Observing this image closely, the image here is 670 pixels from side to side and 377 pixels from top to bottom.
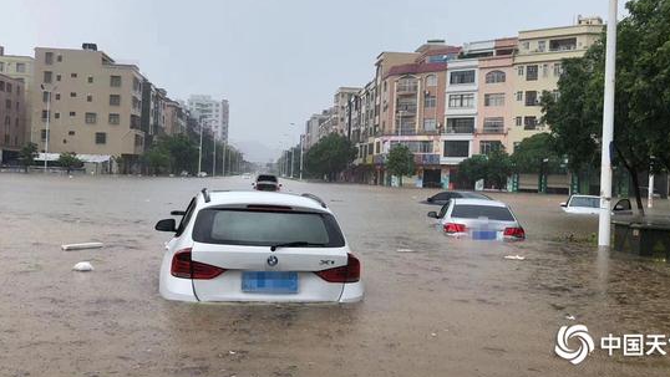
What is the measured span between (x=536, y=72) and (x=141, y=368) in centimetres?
7844

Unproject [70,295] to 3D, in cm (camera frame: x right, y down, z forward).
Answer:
(-294, 119, 808)

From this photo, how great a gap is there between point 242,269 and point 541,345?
274 centimetres

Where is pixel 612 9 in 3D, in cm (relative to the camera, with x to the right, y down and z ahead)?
(592, -383, 1556)

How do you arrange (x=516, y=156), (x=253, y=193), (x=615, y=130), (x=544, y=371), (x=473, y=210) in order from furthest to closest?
(x=516, y=156), (x=615, y=130), (x=473, y=210), (x=253, y=193), (x=544, y=371)

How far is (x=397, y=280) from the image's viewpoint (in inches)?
402

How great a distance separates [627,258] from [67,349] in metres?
11.7

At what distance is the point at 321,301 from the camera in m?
6.83

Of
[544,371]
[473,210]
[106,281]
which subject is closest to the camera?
[544,371]

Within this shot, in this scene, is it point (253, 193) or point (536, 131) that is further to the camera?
point (536, 131)

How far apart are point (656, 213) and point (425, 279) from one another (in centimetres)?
3524

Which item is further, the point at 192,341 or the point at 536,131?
the point at 536,131

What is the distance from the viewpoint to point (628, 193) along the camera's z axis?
74.8m

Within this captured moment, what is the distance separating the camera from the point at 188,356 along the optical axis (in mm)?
5551

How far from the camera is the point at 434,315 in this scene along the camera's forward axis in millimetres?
7688

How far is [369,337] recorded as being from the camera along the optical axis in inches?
251

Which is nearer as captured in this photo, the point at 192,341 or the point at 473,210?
the point at 192,341

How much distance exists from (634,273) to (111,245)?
9.15 metres

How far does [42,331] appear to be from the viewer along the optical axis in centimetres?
630

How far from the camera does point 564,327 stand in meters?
7.26

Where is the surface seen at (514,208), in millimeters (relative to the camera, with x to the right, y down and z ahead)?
(9940, 1099, 40360)

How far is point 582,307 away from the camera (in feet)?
27.9

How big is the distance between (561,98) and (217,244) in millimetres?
26116
